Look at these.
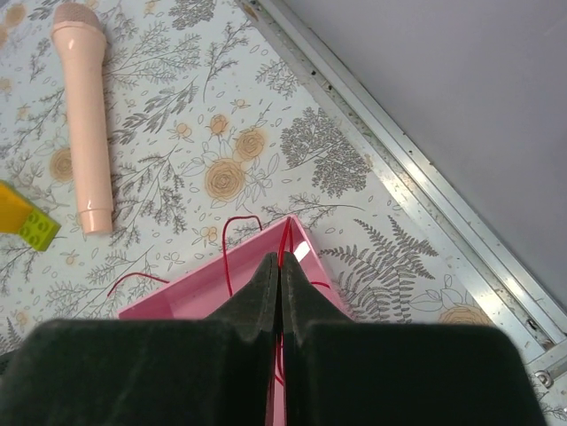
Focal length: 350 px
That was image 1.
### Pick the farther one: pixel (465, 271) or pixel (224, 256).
pixel (465, 271)

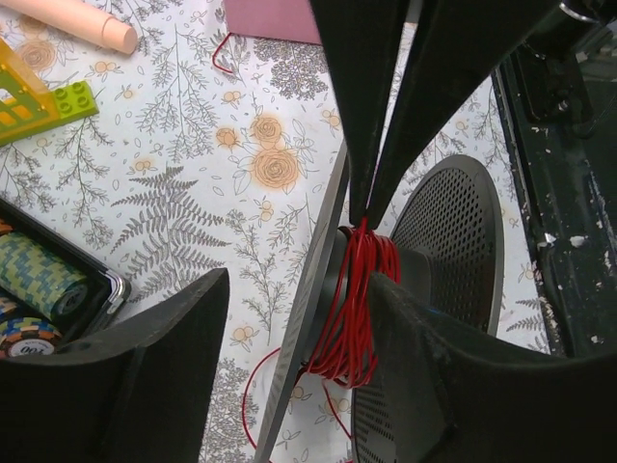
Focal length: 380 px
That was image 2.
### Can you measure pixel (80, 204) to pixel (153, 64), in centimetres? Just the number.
15.8

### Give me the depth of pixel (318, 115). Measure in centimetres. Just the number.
37.4

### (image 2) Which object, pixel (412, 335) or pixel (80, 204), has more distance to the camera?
pixel (80, 204)

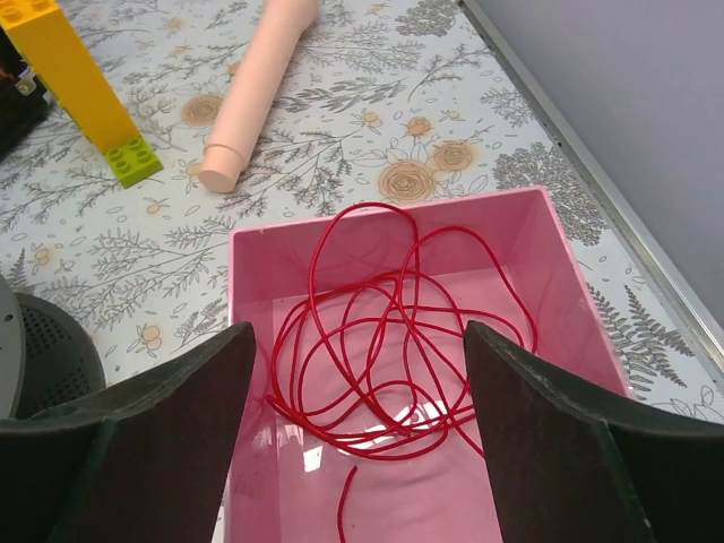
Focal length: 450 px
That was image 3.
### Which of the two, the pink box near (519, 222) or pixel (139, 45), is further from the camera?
pixel (139, 45)

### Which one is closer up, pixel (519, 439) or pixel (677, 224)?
pixel (519, 439)

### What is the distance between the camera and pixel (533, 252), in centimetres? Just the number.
22.1

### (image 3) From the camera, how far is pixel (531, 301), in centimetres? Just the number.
23.5

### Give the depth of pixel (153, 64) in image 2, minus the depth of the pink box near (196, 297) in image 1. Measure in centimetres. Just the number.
7.0

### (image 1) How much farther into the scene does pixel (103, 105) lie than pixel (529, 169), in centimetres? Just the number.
15.0

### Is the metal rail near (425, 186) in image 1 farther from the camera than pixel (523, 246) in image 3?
Yes

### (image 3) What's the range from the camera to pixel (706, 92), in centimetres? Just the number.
24.6

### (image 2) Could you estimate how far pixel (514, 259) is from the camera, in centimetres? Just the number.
35.0

